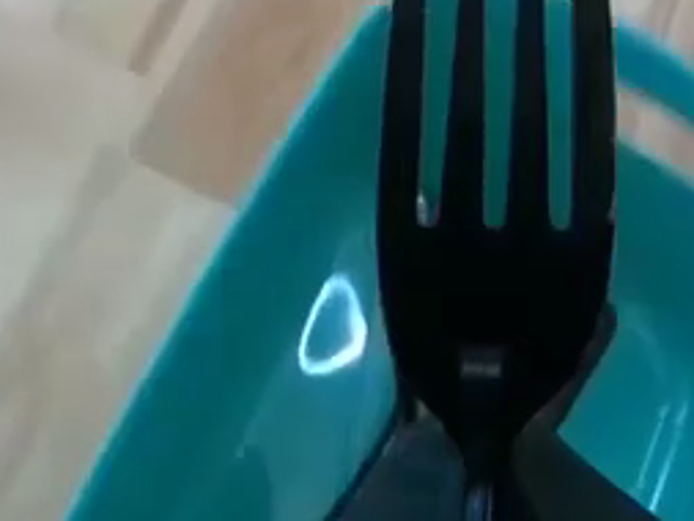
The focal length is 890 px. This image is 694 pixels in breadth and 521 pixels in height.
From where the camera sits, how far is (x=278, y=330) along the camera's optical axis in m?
0.222

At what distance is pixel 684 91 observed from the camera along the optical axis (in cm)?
18.2

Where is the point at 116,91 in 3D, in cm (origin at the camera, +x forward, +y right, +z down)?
(23.2, -5.8, -4.2)

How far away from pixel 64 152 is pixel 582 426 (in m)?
0.151

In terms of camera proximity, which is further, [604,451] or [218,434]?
[604,451]

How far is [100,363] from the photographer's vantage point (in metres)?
0.213

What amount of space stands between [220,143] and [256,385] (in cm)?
6.4

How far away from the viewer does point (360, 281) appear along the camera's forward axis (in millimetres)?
230

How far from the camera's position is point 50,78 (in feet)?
0.751

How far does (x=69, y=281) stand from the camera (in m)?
0.217

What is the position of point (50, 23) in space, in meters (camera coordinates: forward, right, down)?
(0.233, -0.074, -0.060)

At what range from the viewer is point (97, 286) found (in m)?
0.218

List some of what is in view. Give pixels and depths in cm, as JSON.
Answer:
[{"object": "black fork", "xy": [495, 292], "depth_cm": 9.4}]

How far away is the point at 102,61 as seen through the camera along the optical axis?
234mm

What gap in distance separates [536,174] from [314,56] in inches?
6.52

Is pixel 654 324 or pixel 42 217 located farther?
pixel 654 324

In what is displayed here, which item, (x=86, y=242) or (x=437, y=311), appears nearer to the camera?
(x=437, y=311)

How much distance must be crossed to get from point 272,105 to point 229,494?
102 millimetres
